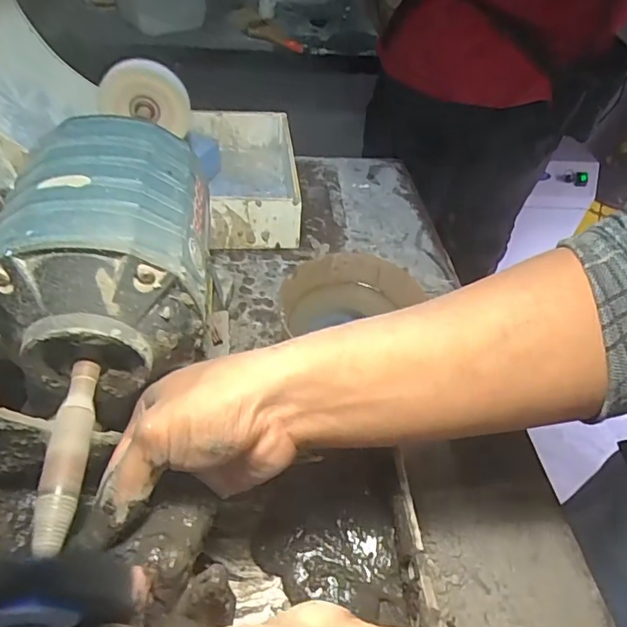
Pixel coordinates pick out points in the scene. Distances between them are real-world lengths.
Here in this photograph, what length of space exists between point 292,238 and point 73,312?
1.033 feet

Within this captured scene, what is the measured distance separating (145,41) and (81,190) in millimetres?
821

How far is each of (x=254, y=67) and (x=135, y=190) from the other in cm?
83.3

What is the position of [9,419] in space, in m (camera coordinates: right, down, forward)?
(-0.178, 0.062, 0.298)

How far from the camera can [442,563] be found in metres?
0.362

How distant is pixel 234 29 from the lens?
975 mm

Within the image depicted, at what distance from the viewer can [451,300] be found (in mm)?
295

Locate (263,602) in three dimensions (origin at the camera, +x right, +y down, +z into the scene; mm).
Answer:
(-33, 188, 330)

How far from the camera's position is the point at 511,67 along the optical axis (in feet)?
2.420

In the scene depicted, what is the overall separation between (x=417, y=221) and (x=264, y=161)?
21.8 centimetres

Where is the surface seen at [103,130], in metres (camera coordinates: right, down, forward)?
(-0.144, -0.126, 0.349)

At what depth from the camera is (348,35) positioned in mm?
1096

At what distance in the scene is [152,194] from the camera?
1.054ft

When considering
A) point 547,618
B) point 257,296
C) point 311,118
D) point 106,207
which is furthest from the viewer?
point 311,118

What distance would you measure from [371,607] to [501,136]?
0.770m

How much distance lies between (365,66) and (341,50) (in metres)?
0.060

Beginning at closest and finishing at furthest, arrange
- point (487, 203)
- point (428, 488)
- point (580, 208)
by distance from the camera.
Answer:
point (428, 488), point (487, 203), point (580, 208)

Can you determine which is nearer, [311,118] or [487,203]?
[487,203]

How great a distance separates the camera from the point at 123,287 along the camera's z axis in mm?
286

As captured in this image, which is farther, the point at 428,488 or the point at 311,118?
the point at 311,118

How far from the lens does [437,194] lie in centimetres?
102.0

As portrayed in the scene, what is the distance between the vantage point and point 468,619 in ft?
1.111

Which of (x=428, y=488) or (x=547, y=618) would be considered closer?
(x=547, y=618)
